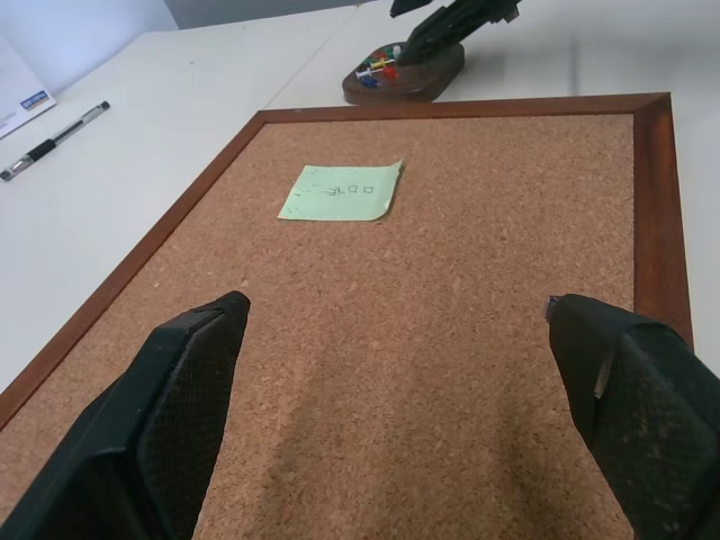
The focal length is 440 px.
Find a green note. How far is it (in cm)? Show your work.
Position in the image: (329, 194)
Edges: (289, 195), (393, 190)
Span in pixels = sqrt((393 - 289)^2 + (195 - 190)^2) = 104 px
Physical span: about 6.6 cm
Depth = focal length * physical span / span in pixels = 440 * 6.6 / 104 = 27.9 cm
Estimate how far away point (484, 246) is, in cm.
21.1
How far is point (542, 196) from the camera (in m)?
0.22
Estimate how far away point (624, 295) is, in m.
0.17
